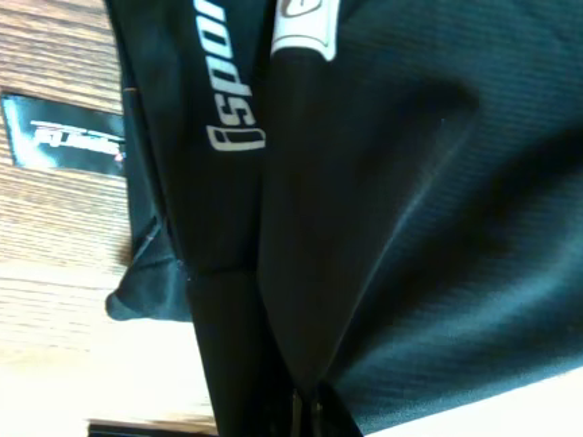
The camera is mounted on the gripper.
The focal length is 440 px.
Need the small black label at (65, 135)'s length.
about 4.4 centimetres
